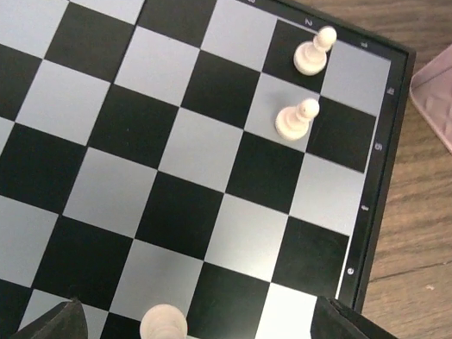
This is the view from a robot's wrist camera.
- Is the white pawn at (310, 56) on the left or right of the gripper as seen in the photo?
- right
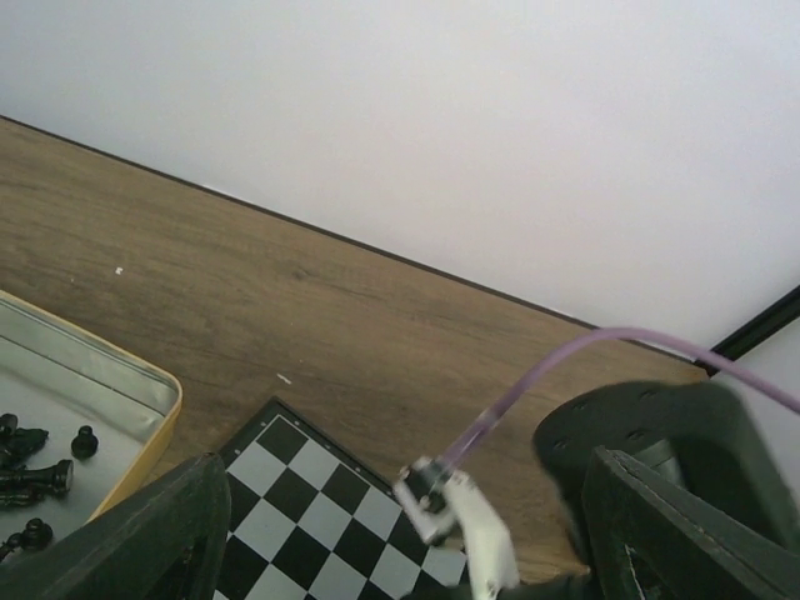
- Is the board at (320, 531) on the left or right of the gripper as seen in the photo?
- left
